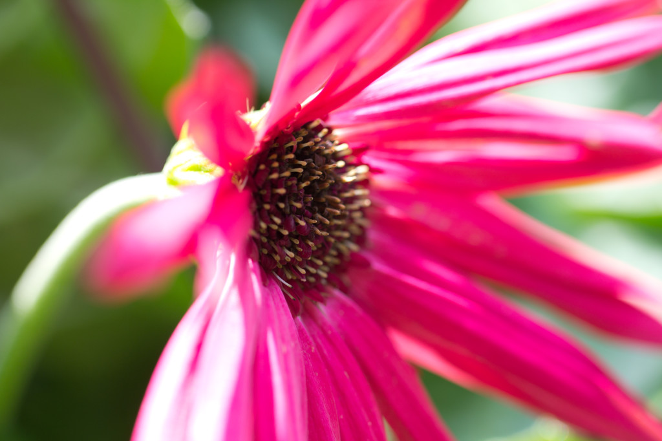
| camera range to the pale pink petal at (149,242) | 89 mm |
| the pale pink petal at (149,242) width | 7 mm |
